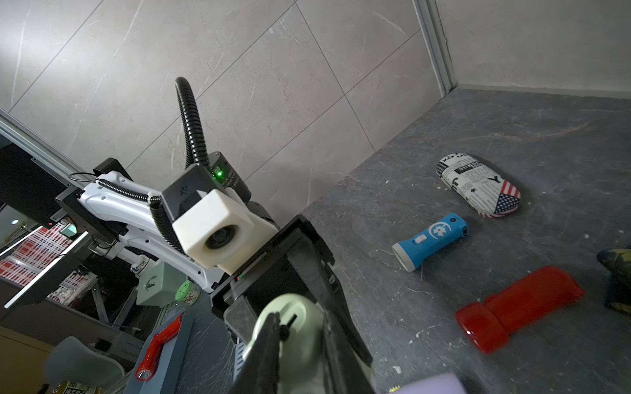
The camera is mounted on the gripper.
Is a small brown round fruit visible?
No.
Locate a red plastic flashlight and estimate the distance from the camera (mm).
(518,307), 247 mm
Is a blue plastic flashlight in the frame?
Yes.
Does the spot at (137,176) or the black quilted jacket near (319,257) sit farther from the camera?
Black quilted jacket not visible.
